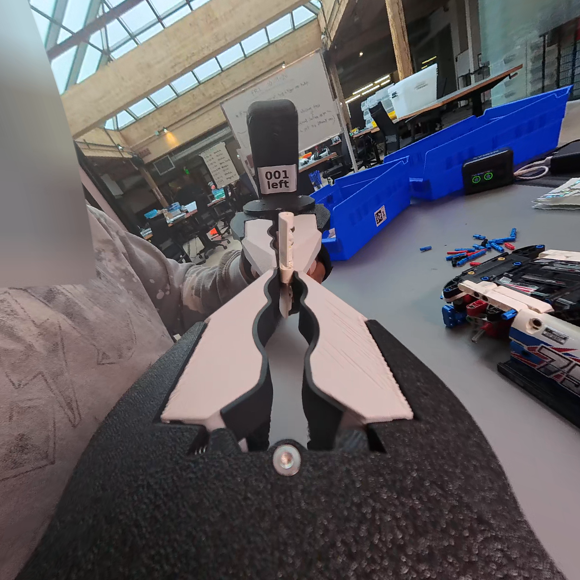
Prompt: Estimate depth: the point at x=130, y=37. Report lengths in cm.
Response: 465cm

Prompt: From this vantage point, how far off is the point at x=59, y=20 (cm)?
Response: 410cm

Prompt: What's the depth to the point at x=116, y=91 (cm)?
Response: 440cm

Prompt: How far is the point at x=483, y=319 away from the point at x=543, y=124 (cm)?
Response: 58cm

